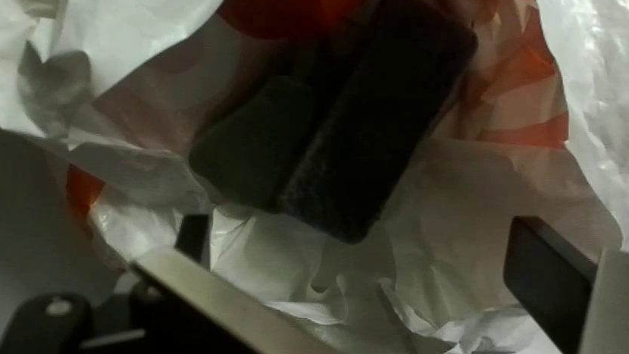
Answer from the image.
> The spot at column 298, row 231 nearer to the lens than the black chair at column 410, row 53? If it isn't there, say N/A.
N/A
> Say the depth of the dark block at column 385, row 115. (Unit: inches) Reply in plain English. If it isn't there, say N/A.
That's 11.1 inches.
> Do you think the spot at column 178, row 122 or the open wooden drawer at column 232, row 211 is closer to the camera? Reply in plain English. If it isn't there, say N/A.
N/A
